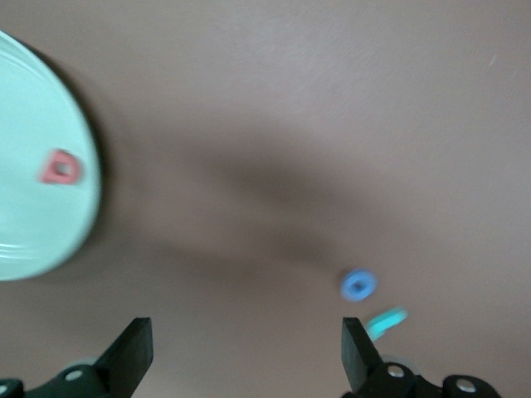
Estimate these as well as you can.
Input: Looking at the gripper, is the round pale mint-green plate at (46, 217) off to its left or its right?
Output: left
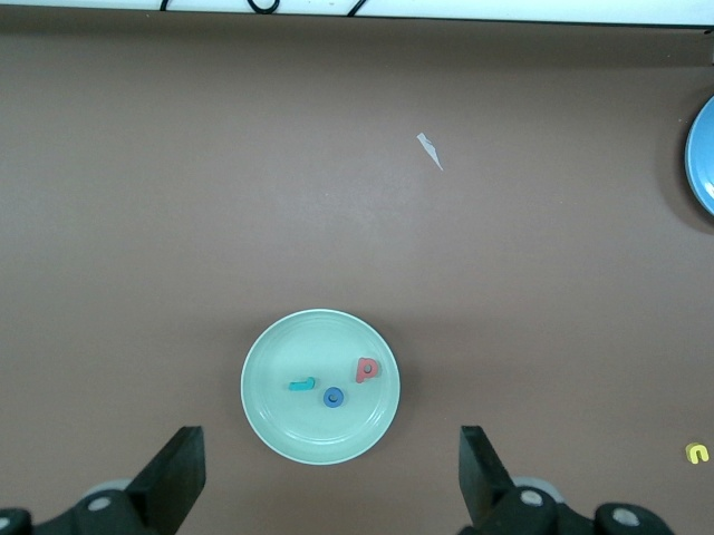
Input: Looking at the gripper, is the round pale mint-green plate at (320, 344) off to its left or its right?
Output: left
